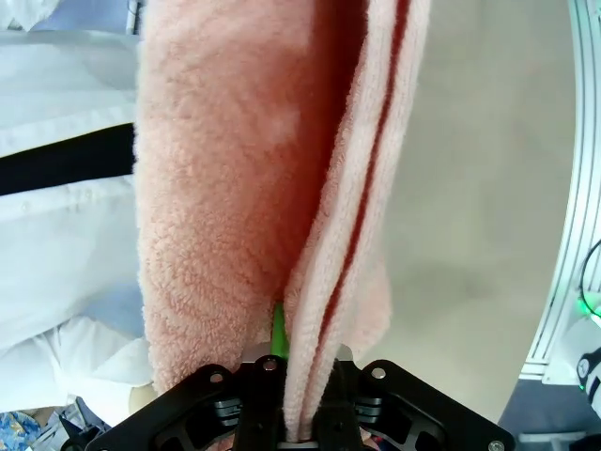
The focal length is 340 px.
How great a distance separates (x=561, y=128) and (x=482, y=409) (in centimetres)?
52.3

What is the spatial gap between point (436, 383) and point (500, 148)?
0.421m

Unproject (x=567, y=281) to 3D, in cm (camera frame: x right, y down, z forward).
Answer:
(56.4, 10.6, 55.1)

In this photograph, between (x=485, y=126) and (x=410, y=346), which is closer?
(x=485, y=126)

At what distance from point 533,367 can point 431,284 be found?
0.419 m

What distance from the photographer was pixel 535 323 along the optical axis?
0.465 meters

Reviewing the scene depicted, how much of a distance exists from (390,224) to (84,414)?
13.156ft

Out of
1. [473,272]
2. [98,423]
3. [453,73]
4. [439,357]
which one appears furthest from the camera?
[98,423]

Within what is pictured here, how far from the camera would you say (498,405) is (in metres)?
0.518

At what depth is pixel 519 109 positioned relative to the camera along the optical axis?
406 mm

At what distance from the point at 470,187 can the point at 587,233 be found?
1.130 ft

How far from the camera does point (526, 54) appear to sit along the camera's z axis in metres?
0.380

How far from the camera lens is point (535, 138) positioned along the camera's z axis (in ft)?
1.337

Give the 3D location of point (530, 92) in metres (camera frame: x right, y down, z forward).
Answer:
(0.343, -0.205, 0.394)

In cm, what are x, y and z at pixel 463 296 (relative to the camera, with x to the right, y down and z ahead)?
(26.6, 10.6, 50.0)

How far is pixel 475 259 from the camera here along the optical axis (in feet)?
1.579

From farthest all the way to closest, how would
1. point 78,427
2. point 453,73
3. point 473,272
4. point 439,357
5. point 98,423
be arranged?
point 98,423, point 78,427, point 439,357, point 473,272, point 453,73

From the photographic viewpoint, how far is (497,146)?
432mm

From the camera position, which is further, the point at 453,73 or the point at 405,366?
the point at 405,366

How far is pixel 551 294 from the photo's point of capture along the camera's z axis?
570mm

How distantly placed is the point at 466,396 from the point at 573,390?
1655 millimetres

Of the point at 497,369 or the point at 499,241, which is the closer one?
the point at 499,241

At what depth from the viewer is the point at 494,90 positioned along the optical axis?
0.413 metres
